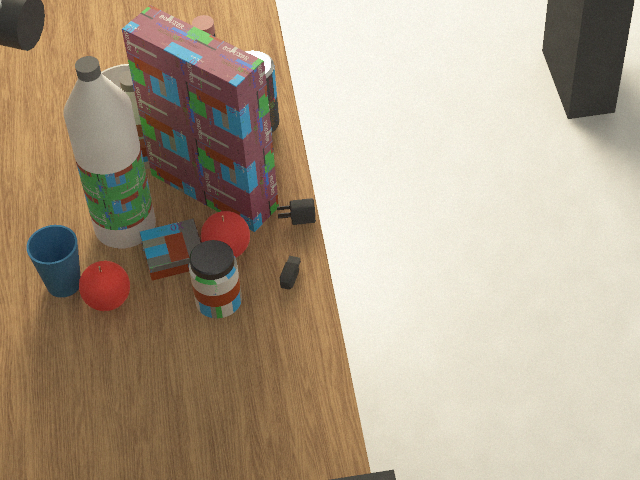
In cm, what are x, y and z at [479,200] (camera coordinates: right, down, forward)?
(35.8, -8.9, 308.0)

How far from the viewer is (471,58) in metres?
3.371

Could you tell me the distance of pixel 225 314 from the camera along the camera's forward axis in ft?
6.001

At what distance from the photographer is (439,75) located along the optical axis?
3338 millimetres

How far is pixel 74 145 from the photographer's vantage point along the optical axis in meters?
1.784

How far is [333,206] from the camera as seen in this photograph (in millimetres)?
3087

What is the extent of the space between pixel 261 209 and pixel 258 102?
196mm

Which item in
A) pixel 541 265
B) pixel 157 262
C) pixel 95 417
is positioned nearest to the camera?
pixel 95 417

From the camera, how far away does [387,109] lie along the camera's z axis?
128.85 inches

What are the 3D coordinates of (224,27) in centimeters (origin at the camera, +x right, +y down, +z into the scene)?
(-15.3, -34.1, 220.5)

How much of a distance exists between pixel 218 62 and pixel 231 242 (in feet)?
0.846

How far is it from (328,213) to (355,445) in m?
1.404

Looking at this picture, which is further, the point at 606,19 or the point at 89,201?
the point at 606,19

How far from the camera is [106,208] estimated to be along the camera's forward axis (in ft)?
6.097

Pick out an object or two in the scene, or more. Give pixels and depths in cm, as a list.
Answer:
- plug [290, 272]: 185.9 cm
- jar [215, 279]: 177.2 cm

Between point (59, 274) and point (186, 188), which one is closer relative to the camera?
point (59, 274)

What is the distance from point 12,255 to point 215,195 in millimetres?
296

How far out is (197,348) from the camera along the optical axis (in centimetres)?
181.0
